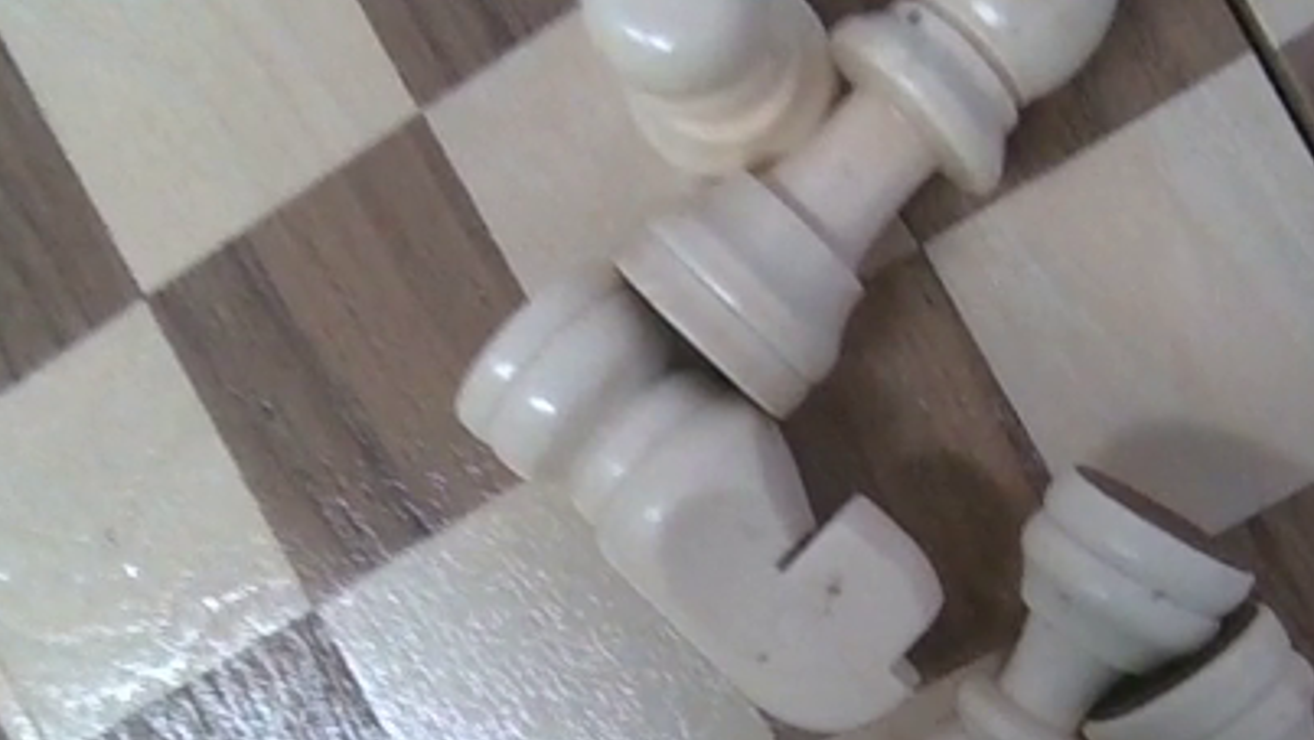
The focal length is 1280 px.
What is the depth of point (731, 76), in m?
0.079
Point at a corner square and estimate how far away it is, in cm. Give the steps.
Position in the image: (109, 549)
Endpoints: (19, 385), (182, 679)
Size in the image = √((182 - 19)² + (679 - 385)²) = 336 px
True size ≈ 3.0 cm
Depth = focal length · true size / size in the image = 1280 · 3.0 / 336 = 11.4 cm
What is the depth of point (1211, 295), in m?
0.096
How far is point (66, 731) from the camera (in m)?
0.115
